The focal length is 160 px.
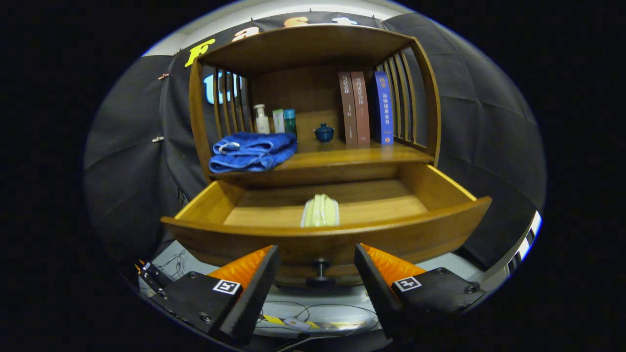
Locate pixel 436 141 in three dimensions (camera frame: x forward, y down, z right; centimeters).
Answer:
(27.1, -10.5, 26.6)

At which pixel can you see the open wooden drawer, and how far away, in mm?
[274, 215], 358 mm

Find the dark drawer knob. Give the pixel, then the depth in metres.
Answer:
(320, 271), 0.155 metres

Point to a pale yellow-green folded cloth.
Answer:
(320,211)

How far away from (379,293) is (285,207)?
33.9cm

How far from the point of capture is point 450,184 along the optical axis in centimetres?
22.4

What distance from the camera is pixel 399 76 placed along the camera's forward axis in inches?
12.81

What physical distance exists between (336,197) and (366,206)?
0.083 m

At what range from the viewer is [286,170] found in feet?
1.024

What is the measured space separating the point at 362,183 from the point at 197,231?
0.423 meters

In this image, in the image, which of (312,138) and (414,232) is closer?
(414,232)

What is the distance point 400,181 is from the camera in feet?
1.448

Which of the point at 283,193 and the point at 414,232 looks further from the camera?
the point at 283,193

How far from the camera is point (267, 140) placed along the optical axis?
0.317 metres

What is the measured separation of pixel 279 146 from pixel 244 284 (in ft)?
1.007

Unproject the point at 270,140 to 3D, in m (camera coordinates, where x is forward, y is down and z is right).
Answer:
(0.324, -0.105, -0.100)

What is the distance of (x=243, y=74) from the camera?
43.6 cm

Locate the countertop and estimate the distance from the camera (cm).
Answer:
(352, 155), 34.8 cm

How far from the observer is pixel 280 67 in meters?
0.445

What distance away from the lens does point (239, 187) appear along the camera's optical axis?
429 mm

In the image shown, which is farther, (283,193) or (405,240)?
(283,193)
